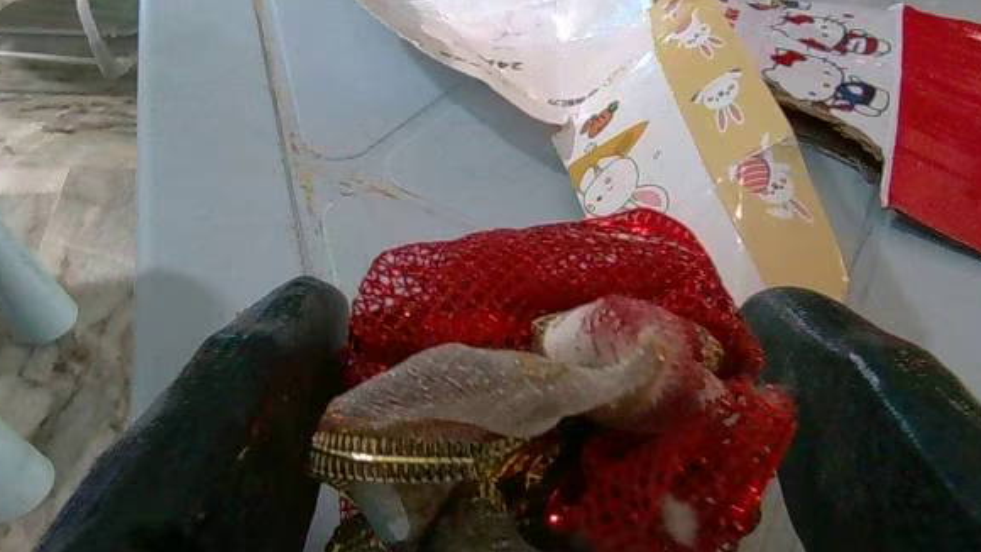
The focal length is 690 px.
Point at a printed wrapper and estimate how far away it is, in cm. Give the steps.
Pixel: (667, 115)
Endpoints: (563, 163), (715, 0)
Apparent span = sqrt((715 - 563)^2 + (163 - 0)^2) = 223 px
True span ≈ 5.0 cm
Distance from the camera = focal length * true span / apparent span = 690 * 5.0 / 223 = 15.5 cm
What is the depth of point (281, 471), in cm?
7.2
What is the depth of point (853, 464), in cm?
7.0
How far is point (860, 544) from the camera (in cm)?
7.0
